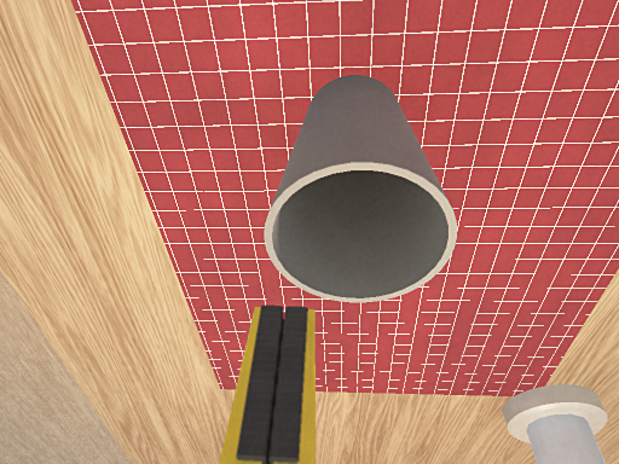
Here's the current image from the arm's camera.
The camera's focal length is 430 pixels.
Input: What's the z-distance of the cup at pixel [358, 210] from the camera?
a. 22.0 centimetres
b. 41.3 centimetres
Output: a
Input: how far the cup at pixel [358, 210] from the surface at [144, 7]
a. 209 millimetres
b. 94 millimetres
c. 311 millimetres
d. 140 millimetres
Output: d
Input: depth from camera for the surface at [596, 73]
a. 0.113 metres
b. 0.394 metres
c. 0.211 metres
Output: c
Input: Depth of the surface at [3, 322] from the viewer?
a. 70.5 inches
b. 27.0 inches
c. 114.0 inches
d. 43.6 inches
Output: a
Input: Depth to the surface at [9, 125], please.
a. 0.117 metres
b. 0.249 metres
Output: b
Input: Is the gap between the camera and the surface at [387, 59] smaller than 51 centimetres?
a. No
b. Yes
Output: b
